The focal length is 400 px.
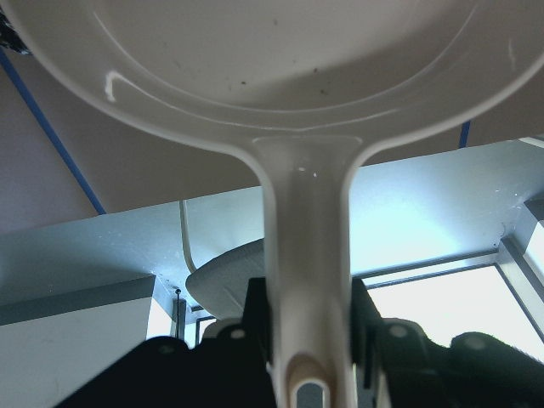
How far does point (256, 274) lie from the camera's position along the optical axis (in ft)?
4.12

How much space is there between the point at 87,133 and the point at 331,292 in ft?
1.31

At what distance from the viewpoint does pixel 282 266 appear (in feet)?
0.44

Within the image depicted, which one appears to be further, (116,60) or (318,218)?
(116,60)

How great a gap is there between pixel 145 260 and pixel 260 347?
6.007 ft

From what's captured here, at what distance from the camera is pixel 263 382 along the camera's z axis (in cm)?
9.0

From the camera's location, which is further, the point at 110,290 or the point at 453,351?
the point at 110,290

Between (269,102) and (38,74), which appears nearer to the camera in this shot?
(269,102)

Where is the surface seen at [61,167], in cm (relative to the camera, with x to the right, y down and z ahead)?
(-25.7, -4.2, 46.9)

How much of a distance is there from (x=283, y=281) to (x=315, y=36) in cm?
11.8

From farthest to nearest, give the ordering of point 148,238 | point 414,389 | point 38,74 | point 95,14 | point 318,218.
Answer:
point 148,238 → point 38,74 → point 95,14 → point 318,218 → point 414,389

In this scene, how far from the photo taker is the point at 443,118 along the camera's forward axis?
14.6 cm

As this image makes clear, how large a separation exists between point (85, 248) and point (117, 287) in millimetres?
282

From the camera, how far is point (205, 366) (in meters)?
0.10

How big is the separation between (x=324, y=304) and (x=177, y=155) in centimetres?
37.9

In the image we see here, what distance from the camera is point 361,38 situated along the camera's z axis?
187mm

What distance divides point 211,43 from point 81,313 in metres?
1.95

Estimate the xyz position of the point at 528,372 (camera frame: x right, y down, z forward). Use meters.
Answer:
(0.058, 0.039, 0.092)

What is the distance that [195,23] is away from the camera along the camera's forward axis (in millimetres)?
180

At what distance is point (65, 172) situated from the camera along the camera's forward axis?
1.556 feet

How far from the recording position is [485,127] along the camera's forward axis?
49.6 centimetres

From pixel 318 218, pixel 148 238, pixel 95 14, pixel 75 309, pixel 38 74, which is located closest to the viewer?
pixel 318 218

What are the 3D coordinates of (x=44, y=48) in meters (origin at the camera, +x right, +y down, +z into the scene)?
(-0.082, -0.054, 0.139)
